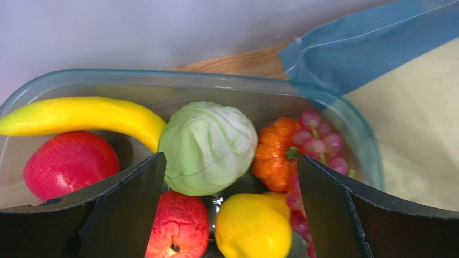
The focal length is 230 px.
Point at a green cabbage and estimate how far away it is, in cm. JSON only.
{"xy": [209, 138], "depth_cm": 18.8}
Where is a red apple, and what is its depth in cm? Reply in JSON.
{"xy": [75, 160], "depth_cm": 21.5}
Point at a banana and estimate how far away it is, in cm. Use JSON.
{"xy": [59, 115], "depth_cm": 21.3}
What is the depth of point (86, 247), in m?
0.07
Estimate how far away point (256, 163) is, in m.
0.24
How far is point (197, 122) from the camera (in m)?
0.19
